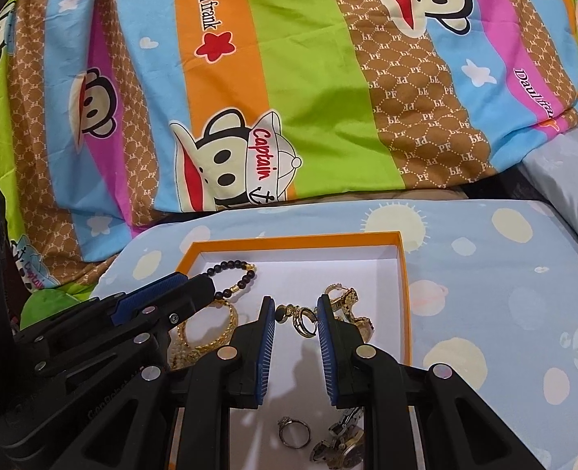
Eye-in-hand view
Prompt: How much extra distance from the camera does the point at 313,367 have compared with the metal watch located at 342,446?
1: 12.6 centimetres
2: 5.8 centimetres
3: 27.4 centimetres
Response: 2

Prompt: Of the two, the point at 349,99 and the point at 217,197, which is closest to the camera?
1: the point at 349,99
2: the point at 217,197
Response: 1

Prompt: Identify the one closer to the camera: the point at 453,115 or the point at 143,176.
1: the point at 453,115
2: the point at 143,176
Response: 1

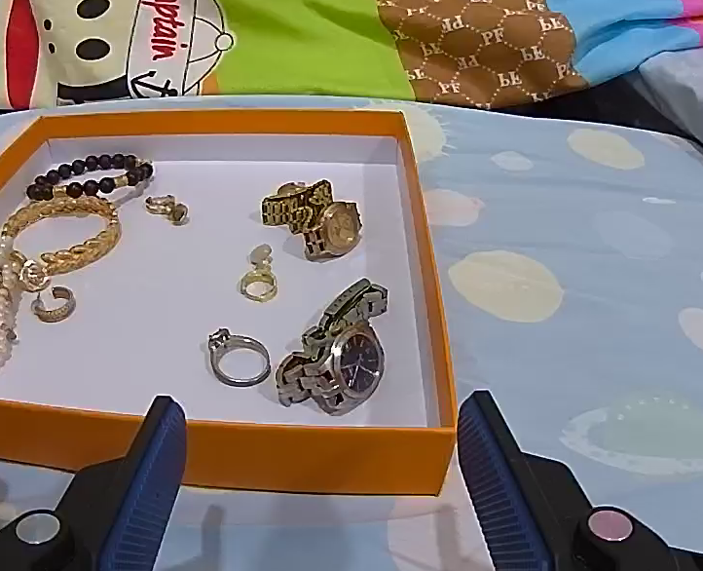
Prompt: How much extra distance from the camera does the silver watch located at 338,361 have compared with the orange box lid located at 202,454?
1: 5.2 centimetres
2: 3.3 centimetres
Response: 2

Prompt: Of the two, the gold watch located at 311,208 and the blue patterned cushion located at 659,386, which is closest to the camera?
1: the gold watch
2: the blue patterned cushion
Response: 2

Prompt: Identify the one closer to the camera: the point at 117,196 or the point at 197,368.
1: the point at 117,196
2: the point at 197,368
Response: 2

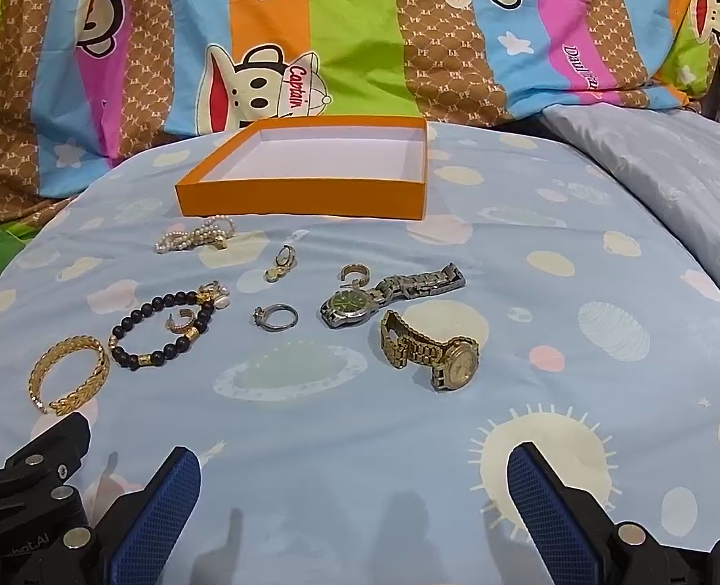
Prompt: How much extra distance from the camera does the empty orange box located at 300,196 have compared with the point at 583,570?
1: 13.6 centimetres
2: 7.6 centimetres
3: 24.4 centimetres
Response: 3

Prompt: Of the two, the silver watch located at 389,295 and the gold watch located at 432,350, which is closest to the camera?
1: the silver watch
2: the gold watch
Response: 2

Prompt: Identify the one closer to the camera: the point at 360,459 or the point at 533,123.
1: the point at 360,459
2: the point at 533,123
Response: 1

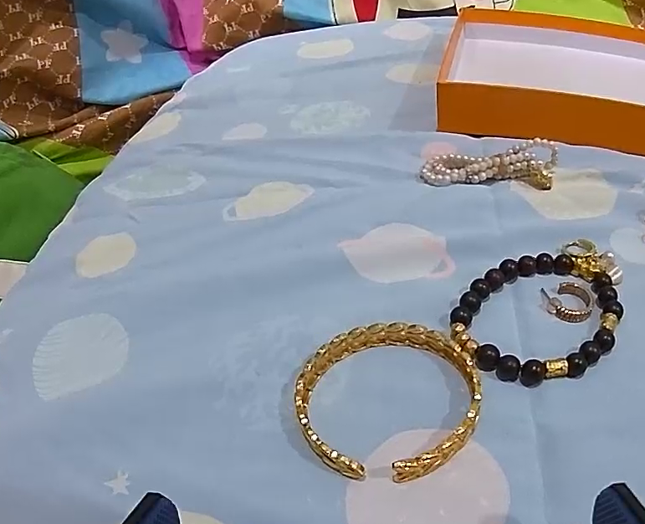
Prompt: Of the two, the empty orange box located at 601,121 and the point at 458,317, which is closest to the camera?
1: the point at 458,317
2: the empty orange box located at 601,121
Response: 1

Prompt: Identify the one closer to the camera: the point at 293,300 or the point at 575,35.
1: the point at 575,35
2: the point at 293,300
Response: 2

